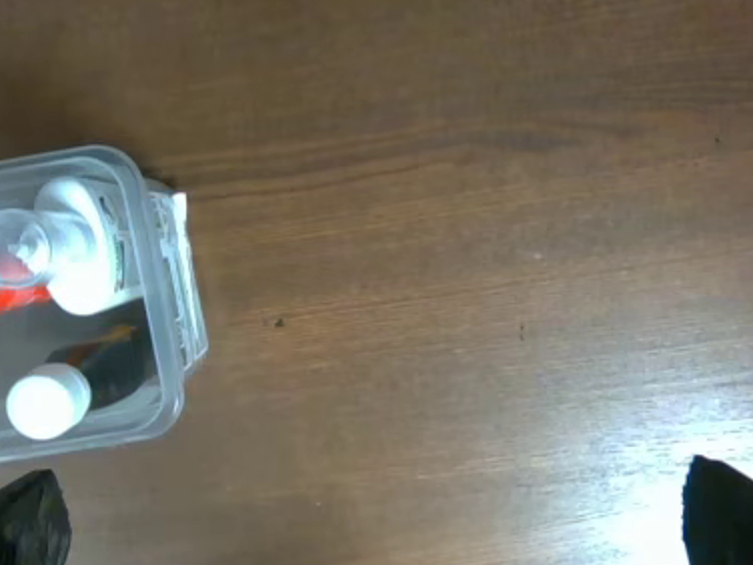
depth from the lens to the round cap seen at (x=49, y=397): 0.277 metres
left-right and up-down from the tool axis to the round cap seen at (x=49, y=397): Left 0.129 metres, then down 0.094 metres
